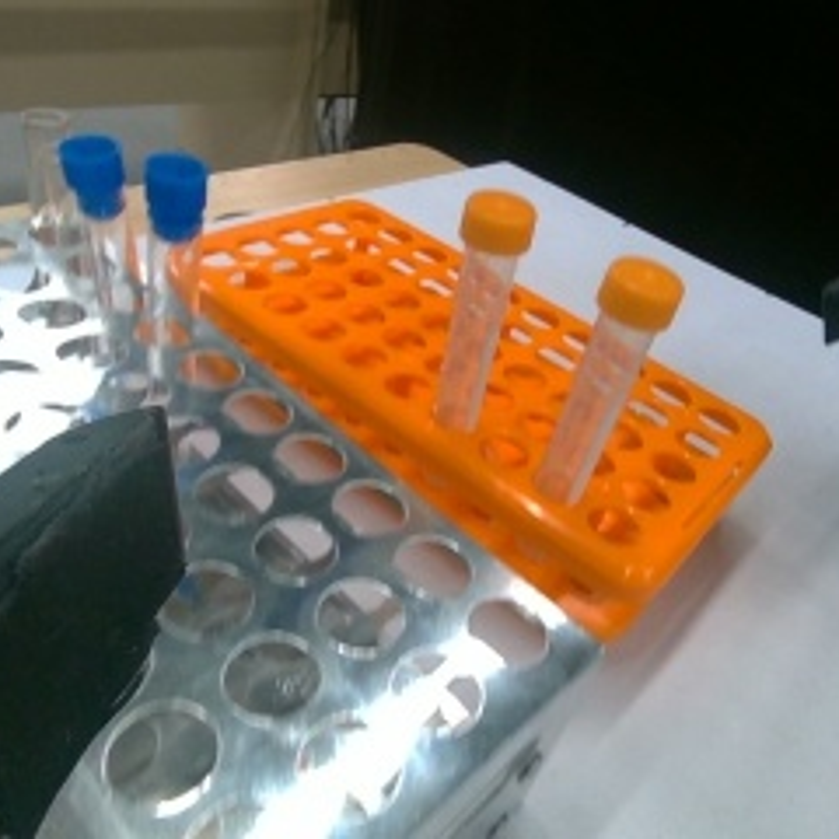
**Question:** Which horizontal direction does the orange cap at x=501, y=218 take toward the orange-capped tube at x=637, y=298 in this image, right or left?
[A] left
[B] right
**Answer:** [B]

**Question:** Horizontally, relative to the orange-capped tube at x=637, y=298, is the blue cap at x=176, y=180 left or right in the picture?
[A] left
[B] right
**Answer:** [A]

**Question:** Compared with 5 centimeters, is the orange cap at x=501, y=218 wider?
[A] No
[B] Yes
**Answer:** [A]

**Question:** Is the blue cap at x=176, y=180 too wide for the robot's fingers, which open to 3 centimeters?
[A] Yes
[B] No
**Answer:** [B]

